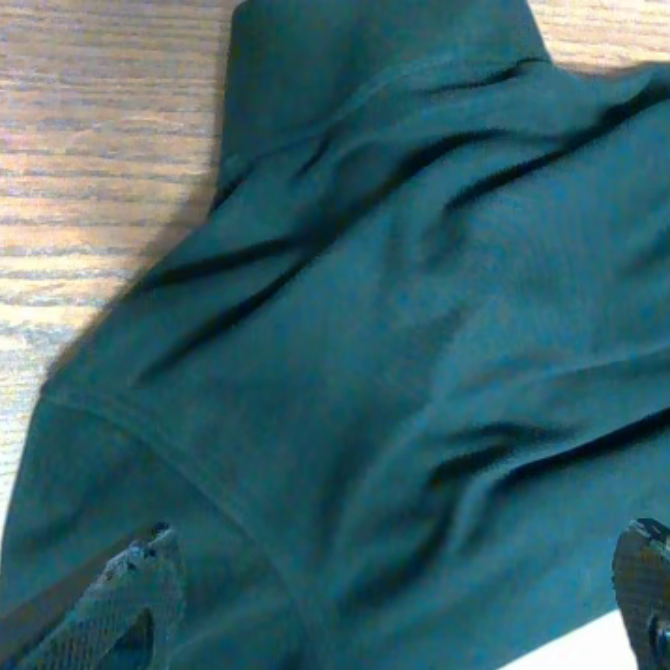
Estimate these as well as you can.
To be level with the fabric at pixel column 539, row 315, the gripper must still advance 7.8 inches.
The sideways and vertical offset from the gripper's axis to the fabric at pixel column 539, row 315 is 2.7 inches to the right and 1.9 inches down.
